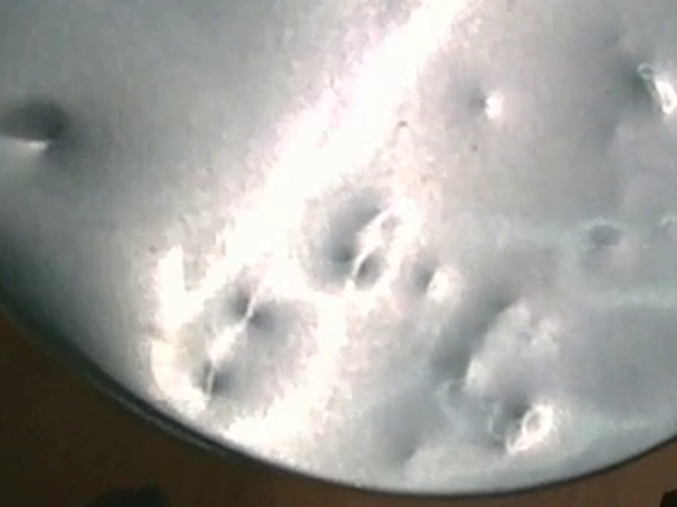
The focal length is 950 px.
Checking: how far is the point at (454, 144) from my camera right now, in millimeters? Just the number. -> 74
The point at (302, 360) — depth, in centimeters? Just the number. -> 7.1
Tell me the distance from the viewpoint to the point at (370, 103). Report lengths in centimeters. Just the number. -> 7.3
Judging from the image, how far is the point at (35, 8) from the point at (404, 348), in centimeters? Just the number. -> 3.7
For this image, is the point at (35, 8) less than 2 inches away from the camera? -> no
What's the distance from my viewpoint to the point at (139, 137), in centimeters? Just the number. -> 7.0
